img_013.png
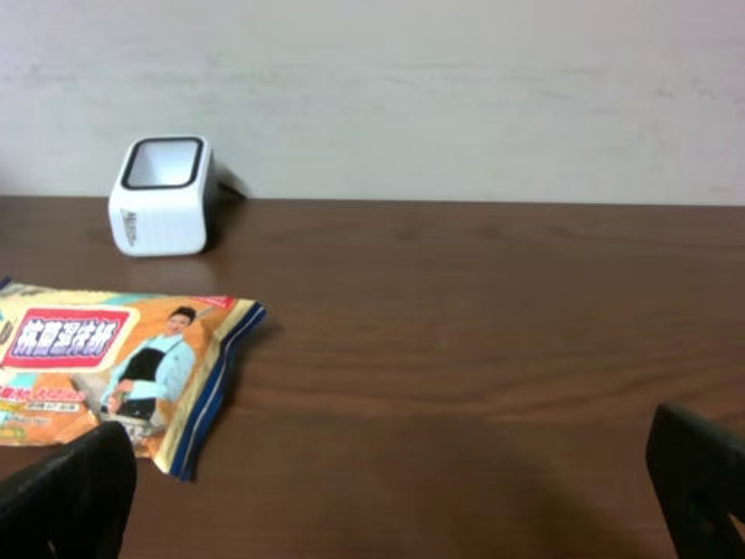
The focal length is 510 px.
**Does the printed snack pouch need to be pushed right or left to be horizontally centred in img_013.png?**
right

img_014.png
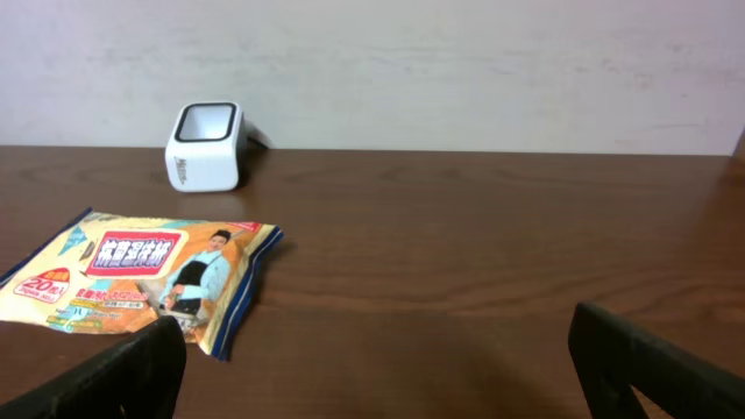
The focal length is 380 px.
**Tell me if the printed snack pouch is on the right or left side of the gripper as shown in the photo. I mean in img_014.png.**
left

